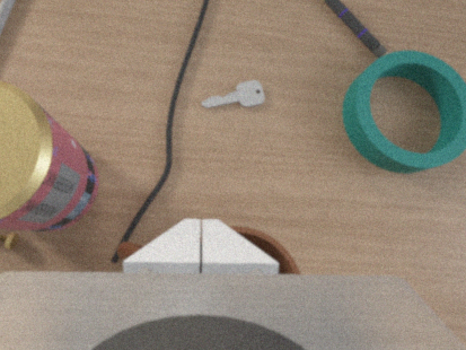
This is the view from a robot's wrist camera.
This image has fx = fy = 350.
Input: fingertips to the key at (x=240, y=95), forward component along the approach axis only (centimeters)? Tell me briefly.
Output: Around 15.6 centimetres forward.
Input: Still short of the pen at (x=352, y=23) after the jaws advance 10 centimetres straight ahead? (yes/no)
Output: Yes.
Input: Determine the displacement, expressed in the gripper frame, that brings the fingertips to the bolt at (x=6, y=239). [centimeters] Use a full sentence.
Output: I'd say 14.1 centimetres to the left, 5.3 centimetres down and 8.0 centimetres forward.
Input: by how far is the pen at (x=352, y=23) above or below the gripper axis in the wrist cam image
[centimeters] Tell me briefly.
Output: A correction of 10.0 centimetres up.
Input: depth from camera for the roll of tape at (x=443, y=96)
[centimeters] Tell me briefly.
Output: That's 29.5 centimetres.
